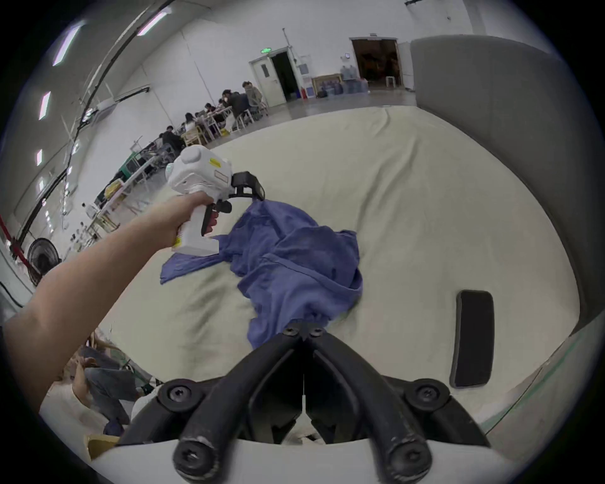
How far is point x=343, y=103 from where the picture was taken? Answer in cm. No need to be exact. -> 345
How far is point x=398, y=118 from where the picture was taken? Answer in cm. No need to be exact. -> 69
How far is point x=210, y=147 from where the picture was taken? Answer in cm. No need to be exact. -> 386
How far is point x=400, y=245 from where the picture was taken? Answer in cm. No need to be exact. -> 29
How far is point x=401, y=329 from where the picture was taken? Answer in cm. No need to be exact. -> 21
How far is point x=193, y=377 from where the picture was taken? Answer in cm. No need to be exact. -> 23
